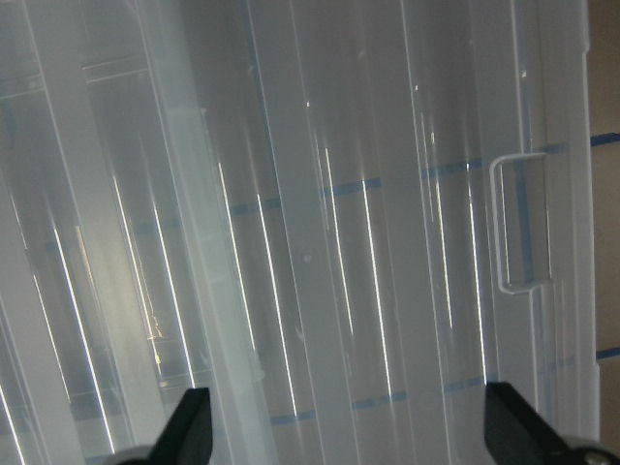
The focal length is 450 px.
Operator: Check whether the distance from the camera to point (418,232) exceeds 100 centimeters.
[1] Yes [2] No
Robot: 2
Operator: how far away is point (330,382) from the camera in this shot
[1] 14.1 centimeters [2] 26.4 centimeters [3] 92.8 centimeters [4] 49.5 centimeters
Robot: 4
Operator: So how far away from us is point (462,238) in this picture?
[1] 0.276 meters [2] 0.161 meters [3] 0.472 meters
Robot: 3
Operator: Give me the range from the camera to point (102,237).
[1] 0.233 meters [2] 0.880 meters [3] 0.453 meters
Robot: 3
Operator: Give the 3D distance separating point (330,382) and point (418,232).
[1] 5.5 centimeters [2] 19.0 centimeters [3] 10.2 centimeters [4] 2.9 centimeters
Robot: 2
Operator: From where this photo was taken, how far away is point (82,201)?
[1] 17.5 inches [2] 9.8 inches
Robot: 1
